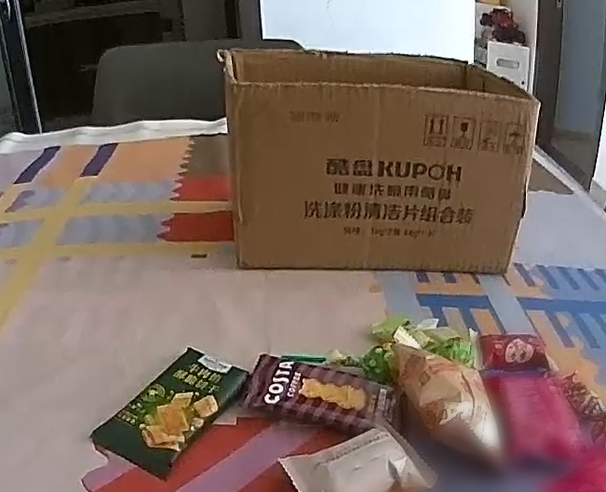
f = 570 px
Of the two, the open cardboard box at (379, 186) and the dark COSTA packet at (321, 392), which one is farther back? The open cardboard box
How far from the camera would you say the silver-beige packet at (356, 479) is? Around 25 cm
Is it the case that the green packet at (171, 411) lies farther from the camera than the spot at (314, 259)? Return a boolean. False
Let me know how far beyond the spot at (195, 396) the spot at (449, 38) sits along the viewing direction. Around 123 cm
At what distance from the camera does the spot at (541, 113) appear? Around 357 cm
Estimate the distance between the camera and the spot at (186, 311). Around 40 cm
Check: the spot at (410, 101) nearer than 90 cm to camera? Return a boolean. True
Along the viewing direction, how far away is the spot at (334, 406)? Around 30 cm
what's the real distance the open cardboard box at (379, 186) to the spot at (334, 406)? Around 18 cm
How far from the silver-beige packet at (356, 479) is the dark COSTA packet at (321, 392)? Around 7 cm
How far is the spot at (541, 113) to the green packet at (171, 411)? Around 383 cm
